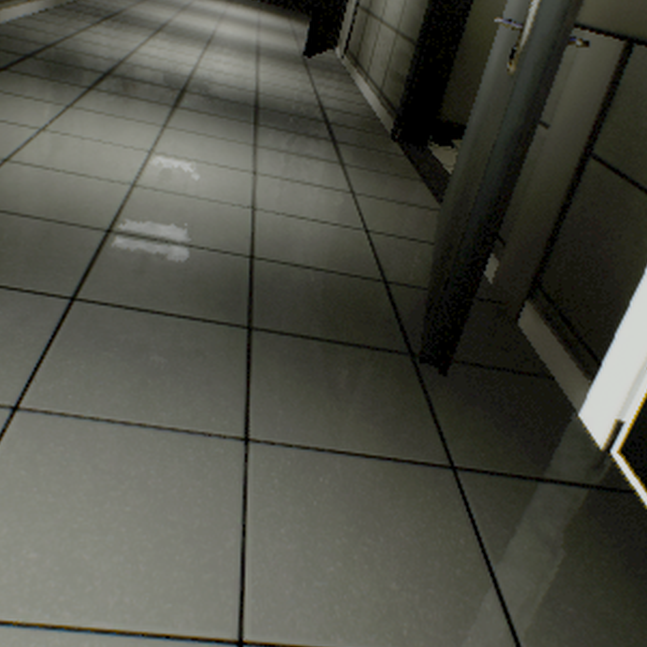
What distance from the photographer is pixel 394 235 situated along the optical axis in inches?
119

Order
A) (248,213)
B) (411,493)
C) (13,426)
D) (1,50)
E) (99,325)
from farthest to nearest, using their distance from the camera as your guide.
(1,50) → (248,213) → (99,325) → (411,493) → (13,426)

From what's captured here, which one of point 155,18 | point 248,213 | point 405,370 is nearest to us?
point 405,370

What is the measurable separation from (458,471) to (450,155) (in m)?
3.43

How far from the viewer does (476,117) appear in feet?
8.58

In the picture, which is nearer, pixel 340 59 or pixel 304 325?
pixel 304 325

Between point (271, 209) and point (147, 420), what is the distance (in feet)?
5.05

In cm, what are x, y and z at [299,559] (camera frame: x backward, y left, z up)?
(-134, 4, -43)

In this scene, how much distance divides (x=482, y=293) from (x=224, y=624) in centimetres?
179

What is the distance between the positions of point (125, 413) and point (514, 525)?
0.90 metres

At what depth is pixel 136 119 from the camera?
3647 millimetres

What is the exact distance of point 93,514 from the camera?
131cm

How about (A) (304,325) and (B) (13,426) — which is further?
(A) (304,325)

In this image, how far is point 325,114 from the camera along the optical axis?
4.91 metres

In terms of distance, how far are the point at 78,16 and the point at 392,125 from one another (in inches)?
135

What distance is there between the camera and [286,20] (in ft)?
35.0

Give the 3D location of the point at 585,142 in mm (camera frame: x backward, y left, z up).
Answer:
(-2188, -855, 596)

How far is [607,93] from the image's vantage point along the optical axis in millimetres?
2107

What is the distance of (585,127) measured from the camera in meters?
2.20

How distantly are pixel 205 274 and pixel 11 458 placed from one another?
1000mm

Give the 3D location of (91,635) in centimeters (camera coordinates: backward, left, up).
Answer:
(-112, 36, -47)

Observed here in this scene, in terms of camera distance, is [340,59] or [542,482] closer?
[542,482]

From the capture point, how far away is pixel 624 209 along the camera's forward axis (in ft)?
6.51
